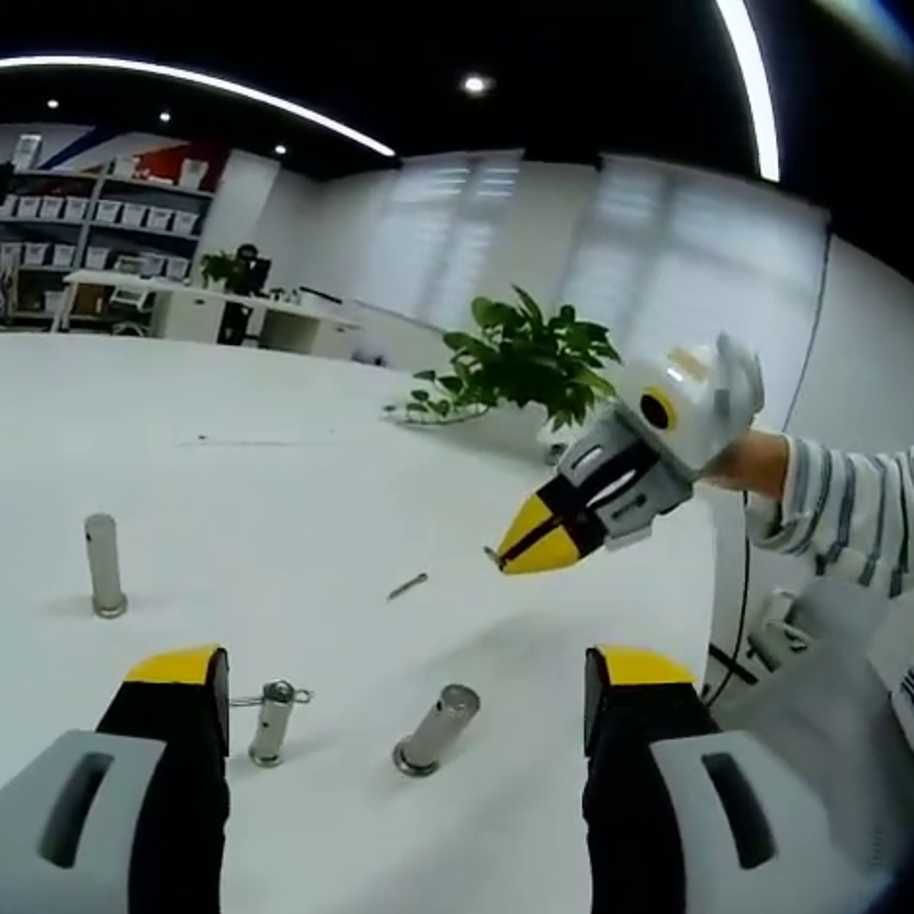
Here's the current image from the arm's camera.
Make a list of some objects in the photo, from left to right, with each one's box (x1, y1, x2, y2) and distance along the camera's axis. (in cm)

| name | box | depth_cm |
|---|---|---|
| white desk | [58, 270, 359, 359] | 232.6 |
| white storage bin | [140, 252, 167, 277] | 358.0 |
| green potted plant | [200, 250, 237, 287] | 267.1 |
| green potted plant | [386, 287, 621, 431] | 79.8 |

